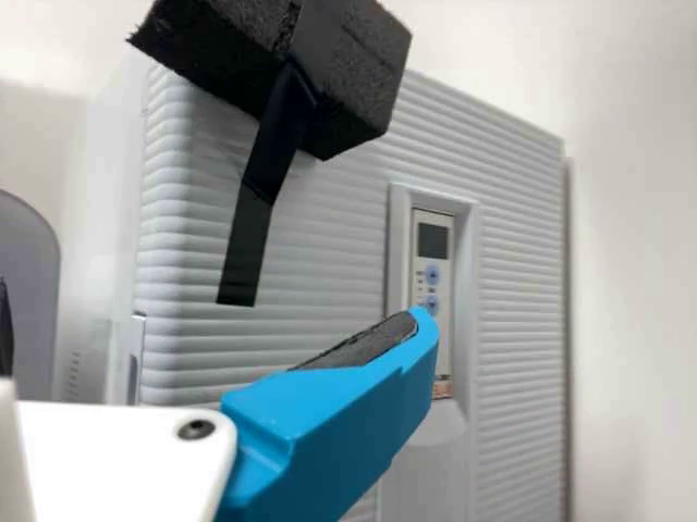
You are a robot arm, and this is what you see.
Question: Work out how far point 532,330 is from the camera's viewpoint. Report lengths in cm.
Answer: 33.6

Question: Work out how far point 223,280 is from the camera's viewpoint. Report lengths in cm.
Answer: 21.7

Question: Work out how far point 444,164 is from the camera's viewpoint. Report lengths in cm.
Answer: 29.9

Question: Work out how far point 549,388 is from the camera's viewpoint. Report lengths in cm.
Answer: 34.4

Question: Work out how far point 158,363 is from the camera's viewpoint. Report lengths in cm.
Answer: 20.5

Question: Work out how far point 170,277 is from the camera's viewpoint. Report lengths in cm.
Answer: 20.7

